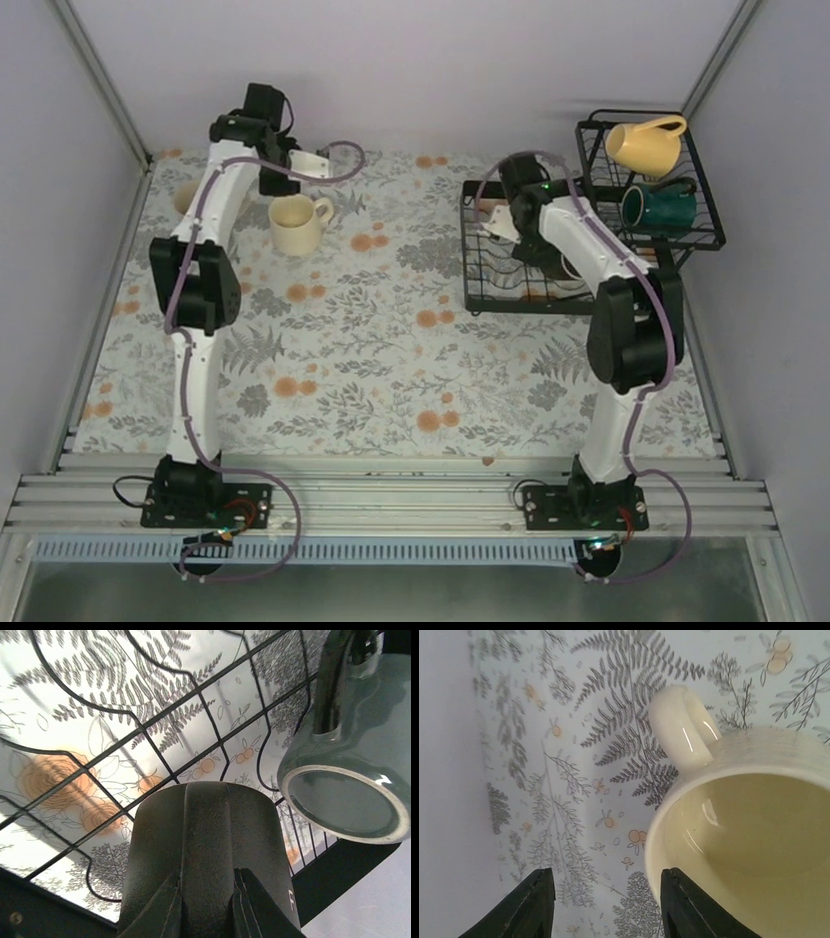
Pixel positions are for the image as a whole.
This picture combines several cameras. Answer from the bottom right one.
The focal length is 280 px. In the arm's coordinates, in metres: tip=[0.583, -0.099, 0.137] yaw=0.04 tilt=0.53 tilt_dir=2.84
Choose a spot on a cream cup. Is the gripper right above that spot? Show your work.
Cream cup: pixel (774, 848)
Going straight down, the gripper lands at: (648, 838)
Gap right in the image ≈ 0.054 m
Gap up in the image ≈ -0.032 m
Image right, in the arm's axes = (cos(yaw), sin(yaw)) = (cos(0.04), sin(0.04)) = (0.999, 0.040)
Image up, in the arm's axes = (-sin(yaw), cos(yaw)) = (-0.040, 0.999)
Move = gap right × image right + gap up × image up = 0.054 × (0.999, 0.040) + (-0.032) × (-0.040, 0.999) = (0.055, -0.030) m
Goal = tip + move = (0.583, -0.099) + (0.055, -0.030) = (0.638, -0.129) m
Length of the move = √(0.055² + (-0.030)²) = 0.063 m
Lined up (within 0.02 m)? 0.063 ≥ 0.02, so no
